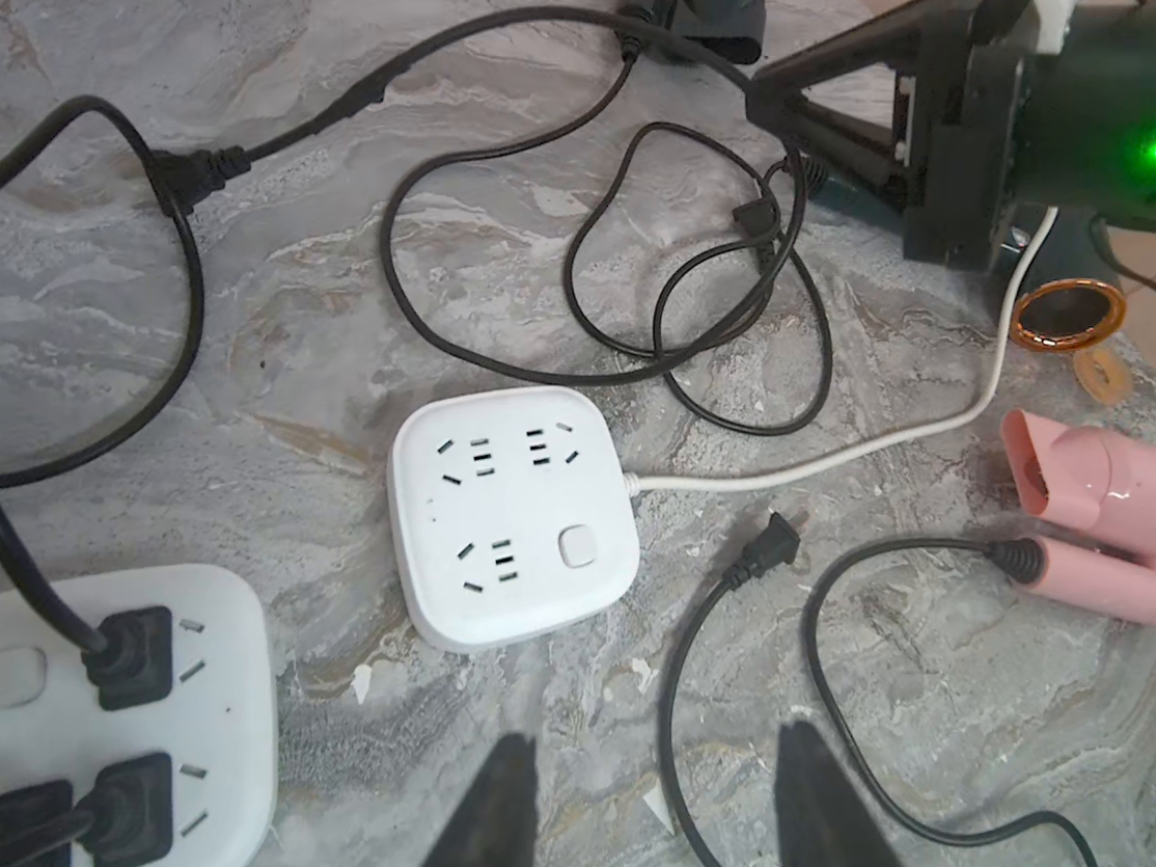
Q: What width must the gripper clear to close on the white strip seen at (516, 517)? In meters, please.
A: 0.10
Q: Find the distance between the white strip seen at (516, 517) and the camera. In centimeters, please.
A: 29
